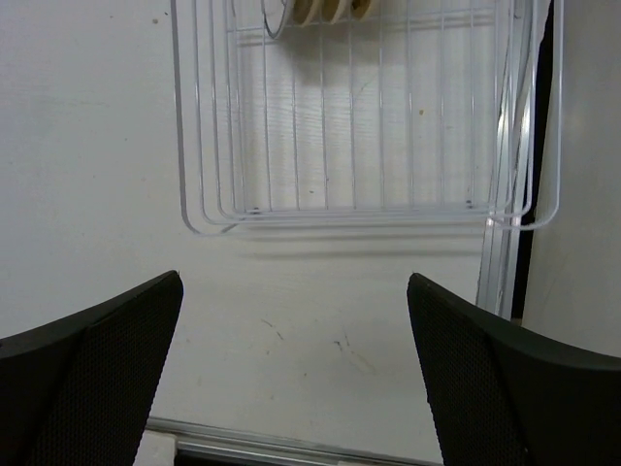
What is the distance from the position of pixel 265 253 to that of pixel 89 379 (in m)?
0.355

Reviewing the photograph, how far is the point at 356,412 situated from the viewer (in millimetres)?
447

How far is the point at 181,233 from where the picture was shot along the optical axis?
45.4 centimetres

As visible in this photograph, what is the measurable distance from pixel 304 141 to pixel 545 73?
26.2cm

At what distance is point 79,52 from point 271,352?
427mm

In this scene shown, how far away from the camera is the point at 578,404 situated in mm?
55

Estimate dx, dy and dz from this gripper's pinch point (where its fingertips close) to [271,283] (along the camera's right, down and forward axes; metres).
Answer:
(-0.040, 0.036, 0.296)

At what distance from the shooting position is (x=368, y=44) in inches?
15.97

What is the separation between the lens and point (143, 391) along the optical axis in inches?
4.56

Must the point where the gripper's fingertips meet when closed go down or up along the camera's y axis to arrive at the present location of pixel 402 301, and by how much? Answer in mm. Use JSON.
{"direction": "down", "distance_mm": 54}

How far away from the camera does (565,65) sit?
14.81 inches

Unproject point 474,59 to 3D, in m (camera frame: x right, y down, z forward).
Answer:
(0.172, -0.187, 0.394)

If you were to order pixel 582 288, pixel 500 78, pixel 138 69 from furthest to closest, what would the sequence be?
1. pixel 138 69
2. pixel 500 78
3. pixel 582 288

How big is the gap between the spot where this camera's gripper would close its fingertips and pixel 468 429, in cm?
7.8

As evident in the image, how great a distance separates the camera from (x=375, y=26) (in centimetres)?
40.3

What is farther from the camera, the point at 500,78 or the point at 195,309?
the point at 195,309

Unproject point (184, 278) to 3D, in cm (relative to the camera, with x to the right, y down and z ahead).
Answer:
(-15.2, 4.7, 45.9)

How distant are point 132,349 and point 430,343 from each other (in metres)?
0.091

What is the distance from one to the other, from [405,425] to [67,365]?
440mm

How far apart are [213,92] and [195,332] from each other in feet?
0.933

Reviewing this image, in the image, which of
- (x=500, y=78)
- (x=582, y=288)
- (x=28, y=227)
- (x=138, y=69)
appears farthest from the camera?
(x=28, y=227)

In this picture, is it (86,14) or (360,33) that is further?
(86,14)

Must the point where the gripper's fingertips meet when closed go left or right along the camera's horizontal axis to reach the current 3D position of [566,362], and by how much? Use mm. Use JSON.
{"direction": "right", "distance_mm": 51}

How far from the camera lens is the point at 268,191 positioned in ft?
1.422

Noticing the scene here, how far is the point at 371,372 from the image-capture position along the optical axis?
0.440 m

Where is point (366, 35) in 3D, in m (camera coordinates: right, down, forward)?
(0.060, -0.218, 0.405)

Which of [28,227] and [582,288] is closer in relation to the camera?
[582,288]
